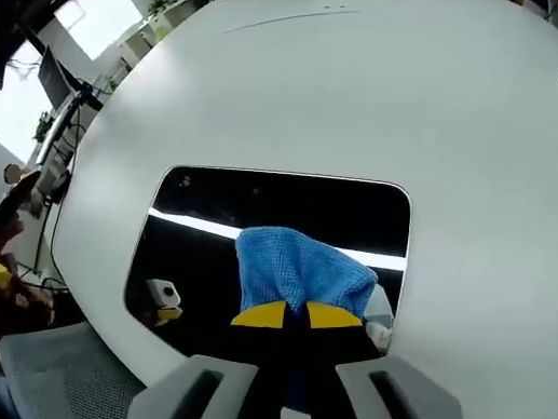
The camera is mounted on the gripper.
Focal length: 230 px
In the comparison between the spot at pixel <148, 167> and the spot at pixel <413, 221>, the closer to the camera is the spot at pixel <413, 221>.
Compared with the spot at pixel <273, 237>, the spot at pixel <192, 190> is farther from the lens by 3 in.
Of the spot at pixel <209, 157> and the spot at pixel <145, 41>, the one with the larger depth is the spot at pixel <145, 41>.
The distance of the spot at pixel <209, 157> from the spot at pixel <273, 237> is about 5 in.
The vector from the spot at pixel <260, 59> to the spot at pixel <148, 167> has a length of 8 in.
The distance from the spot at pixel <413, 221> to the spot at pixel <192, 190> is 7 in.
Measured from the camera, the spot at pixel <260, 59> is 11 in away.
